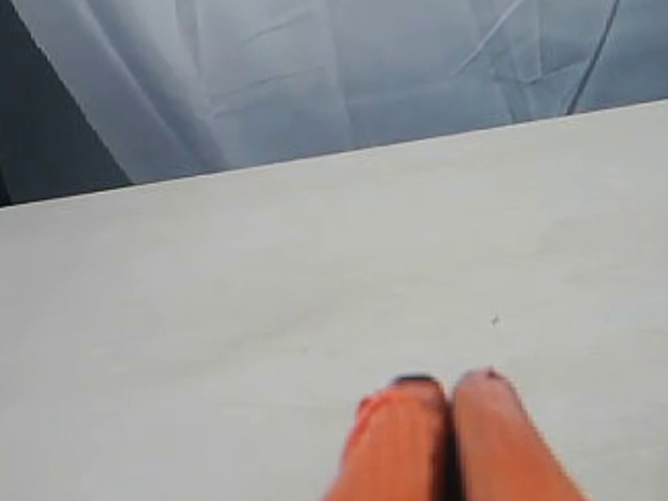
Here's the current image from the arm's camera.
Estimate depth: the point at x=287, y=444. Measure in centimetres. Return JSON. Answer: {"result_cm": 46.7}
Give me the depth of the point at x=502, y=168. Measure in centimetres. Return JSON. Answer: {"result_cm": 64.5}
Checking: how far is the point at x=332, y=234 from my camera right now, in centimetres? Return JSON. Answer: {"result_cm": 61.3}
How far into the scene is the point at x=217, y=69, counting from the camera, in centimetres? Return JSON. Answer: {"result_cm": 74.2}
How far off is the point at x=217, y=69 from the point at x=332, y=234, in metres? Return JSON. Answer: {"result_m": 0.197}
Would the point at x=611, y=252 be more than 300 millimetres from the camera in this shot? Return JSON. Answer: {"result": true}
